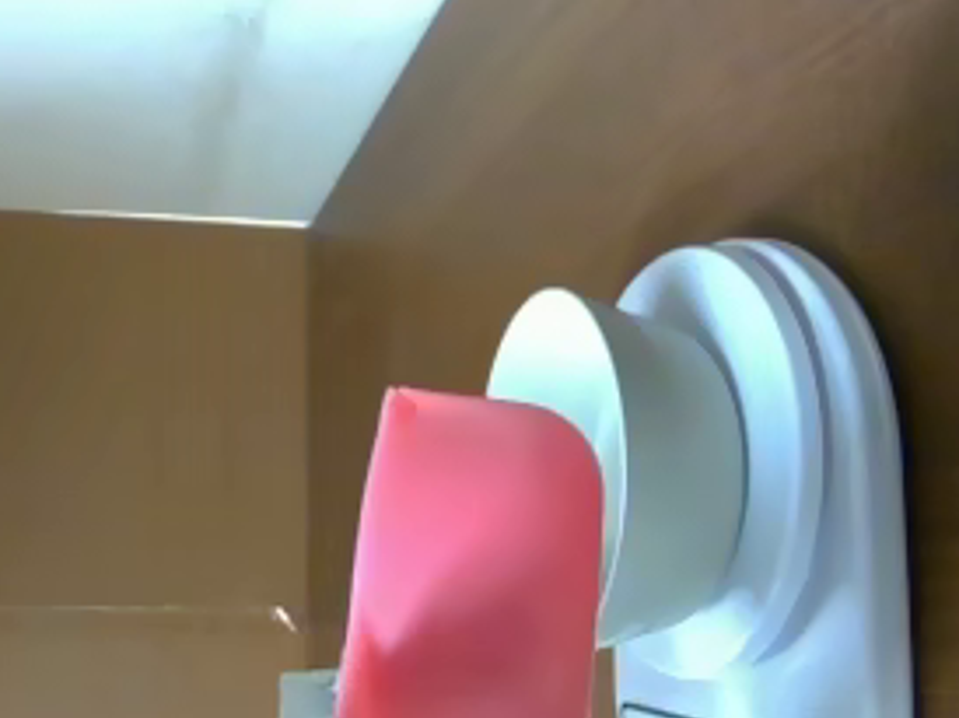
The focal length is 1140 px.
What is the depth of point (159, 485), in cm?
116.2
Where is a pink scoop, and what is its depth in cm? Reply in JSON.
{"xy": [467, 674], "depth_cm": 10.6}
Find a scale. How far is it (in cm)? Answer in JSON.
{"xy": [761, 688], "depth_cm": 35.2}
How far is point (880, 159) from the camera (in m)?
0.344
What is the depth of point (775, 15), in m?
0.401
